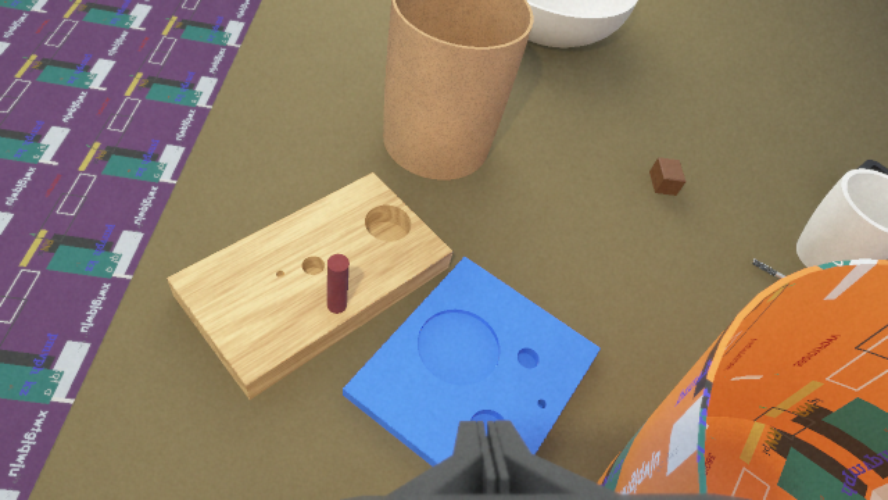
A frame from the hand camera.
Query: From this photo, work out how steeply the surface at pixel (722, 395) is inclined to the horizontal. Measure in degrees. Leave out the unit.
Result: 85
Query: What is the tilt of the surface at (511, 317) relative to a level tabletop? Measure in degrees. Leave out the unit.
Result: 0
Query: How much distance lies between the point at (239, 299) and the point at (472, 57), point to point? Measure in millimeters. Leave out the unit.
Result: 212
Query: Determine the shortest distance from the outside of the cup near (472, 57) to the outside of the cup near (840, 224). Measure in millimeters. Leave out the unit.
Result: 256
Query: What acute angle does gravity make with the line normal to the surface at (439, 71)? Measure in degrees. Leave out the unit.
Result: 89
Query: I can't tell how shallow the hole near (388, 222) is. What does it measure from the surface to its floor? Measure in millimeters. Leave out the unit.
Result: 19
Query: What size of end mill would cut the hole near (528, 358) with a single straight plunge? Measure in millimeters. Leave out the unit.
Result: 15
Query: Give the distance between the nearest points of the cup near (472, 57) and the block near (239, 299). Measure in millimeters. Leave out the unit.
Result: 36
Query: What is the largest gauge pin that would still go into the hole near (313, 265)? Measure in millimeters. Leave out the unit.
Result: 15
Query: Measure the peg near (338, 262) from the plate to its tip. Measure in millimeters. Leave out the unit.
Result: 47
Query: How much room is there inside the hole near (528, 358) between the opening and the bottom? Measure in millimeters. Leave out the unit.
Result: 8
